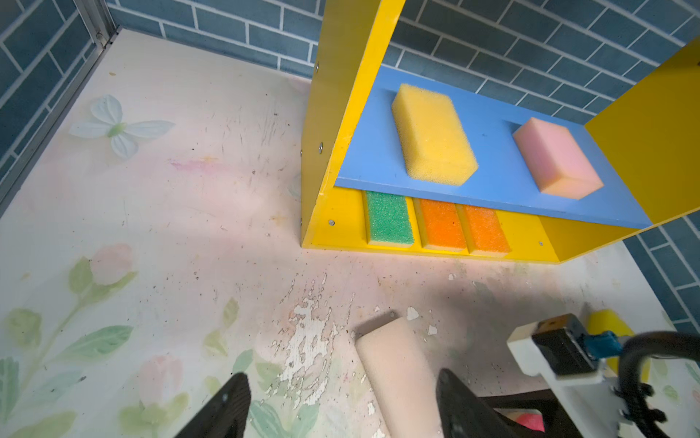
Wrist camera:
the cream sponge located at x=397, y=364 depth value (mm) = 313
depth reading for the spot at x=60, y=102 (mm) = 373
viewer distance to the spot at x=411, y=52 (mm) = 519
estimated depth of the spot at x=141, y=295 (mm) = 272
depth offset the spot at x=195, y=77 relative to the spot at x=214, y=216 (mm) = 102
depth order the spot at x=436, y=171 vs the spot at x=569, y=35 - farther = spot at x=569, y=35
